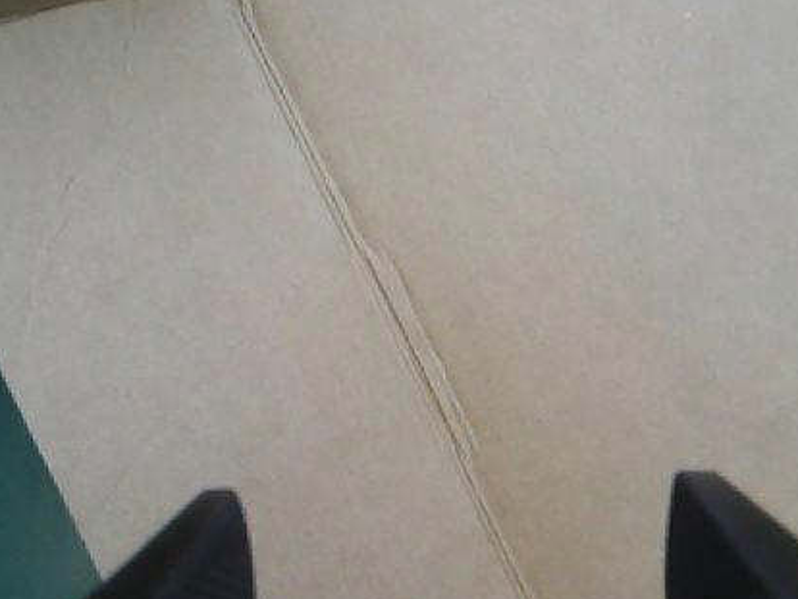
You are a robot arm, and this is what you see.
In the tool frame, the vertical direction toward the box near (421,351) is down.
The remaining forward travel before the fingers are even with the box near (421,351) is 15.7 centimeters.
